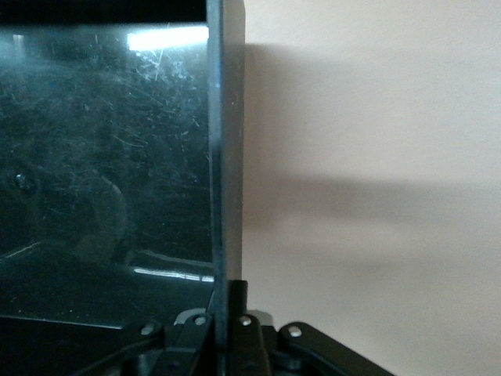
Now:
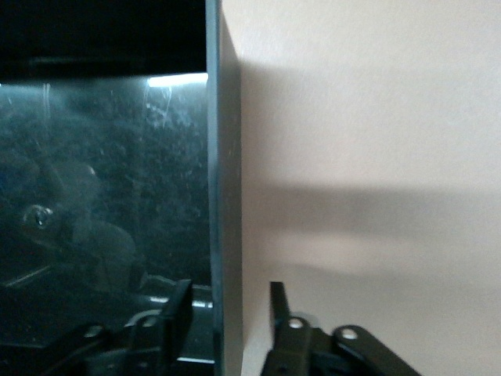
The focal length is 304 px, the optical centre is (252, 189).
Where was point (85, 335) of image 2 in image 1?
on the gripper
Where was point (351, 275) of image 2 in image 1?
[319, 241]
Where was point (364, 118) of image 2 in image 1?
[329, 109]
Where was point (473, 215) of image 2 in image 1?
[419, 192]
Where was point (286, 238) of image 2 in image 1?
[265, 210]
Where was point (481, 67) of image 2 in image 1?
[425, 68]
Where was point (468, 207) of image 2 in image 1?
[415, 185]
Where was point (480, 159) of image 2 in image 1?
[424, 145]
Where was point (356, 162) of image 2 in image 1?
[323, 146]
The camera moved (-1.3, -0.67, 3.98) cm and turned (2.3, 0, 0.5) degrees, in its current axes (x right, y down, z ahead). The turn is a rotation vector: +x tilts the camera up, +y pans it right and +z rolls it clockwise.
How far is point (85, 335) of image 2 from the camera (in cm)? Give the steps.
Match in image 1: it moves with the camera, so can't triangulate
Estimated depth ≈ 10.6 cm
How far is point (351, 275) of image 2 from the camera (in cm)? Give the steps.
Match in image 1: (319, 241)
Lens distortion: small
Without the rotation = (319, 241) rotated by (-2.3, 0, -0.5) degrees = (320, 253)
Disparity in x = 320 − 351 = -31 px
Pixels from centre = 320 − 252 = 68 px
Depth = (focal length × move right − pixels from centre × move ahead) ÷ disparity = (304 × (-1.3) − 68 × 3.98) ÷ (-31) = (-395.2 − 270.64) ÷ (-31) = -665.84 ÷ (-31) = 21.5 cm
